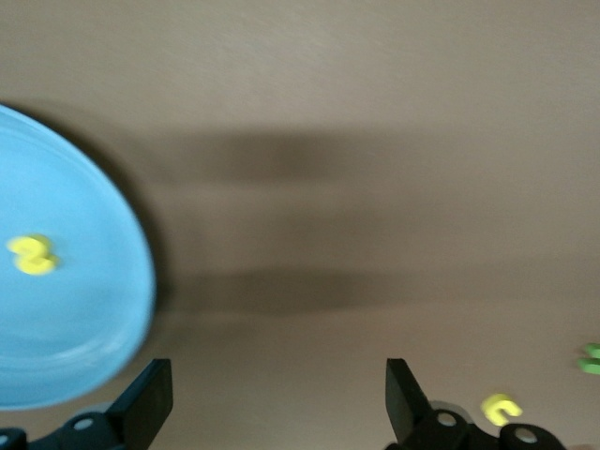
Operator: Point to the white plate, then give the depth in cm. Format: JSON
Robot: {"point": null, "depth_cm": null}
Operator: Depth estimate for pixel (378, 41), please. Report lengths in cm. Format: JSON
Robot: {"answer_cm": 20.3}
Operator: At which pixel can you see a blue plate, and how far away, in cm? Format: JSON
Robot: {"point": [83, 308], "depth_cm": 23.4}
